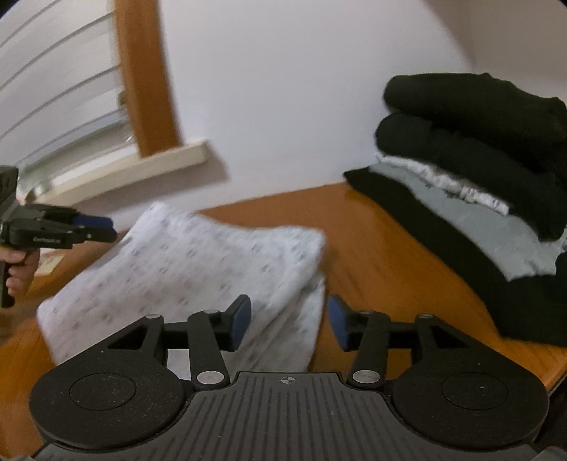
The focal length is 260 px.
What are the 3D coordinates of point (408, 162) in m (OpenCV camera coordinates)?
(0.178, -0.108, 0.366)

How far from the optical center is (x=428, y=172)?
12.80 inches

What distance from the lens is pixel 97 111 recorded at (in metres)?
0.367

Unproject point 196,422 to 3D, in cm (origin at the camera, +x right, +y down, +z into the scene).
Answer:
(-1.9, 3.8, 4.2)

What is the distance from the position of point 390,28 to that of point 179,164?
0.427 meters

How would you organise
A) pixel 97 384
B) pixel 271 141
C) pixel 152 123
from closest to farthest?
pixel 97 384
pixel 152 123
pixel 271 141

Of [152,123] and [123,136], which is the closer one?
[152,123]

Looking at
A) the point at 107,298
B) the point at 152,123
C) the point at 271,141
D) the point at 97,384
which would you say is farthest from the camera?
the point at 271,141

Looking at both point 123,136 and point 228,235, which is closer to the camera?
point 228,235

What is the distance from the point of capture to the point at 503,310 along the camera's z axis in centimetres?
16.2

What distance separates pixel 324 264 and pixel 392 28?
423mm

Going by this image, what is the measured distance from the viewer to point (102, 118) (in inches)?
14.73

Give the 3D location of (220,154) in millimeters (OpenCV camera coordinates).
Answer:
(-110, -126, 401)

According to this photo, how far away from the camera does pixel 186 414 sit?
0.044 metres

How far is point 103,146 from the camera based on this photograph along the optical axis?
16.75 inches

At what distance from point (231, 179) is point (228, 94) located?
140 millimetres

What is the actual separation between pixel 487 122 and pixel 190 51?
401mm

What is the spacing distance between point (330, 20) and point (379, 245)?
360 millimetres

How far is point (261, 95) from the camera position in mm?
369

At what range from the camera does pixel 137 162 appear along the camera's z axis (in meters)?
0.350

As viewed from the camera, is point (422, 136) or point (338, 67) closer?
point (422, 136)

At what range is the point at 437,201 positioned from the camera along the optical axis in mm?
298

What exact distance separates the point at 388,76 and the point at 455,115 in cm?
19.7
